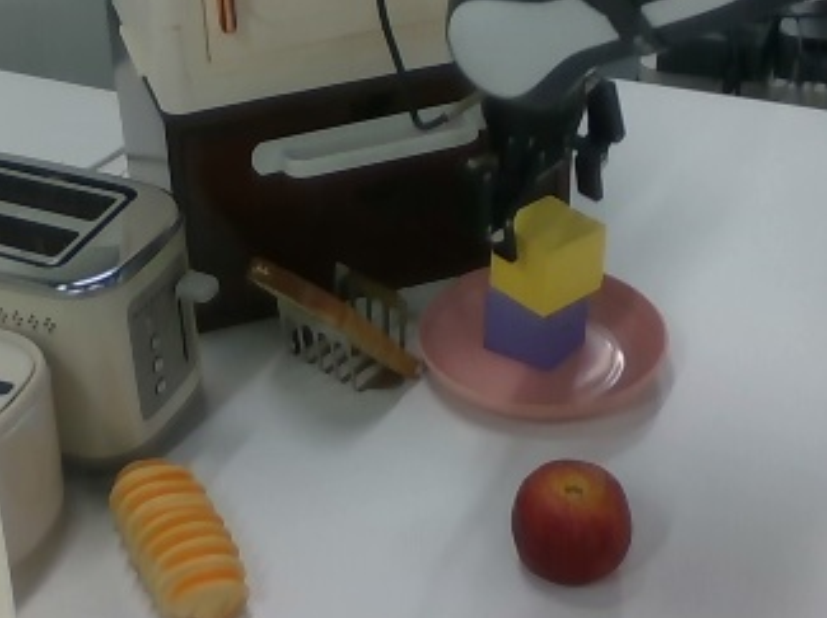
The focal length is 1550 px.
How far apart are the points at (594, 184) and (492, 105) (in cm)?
14.6
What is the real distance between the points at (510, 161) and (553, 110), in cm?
5.4
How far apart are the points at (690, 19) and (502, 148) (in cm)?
31.4
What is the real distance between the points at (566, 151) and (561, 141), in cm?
1.7
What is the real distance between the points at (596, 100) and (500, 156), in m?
0.099
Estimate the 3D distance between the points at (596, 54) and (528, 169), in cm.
26.3
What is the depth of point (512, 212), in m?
1.142
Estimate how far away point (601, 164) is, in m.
1.185
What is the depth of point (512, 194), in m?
1.138
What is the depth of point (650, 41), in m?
0.844
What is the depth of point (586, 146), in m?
1.155
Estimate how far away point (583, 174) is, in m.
1.203
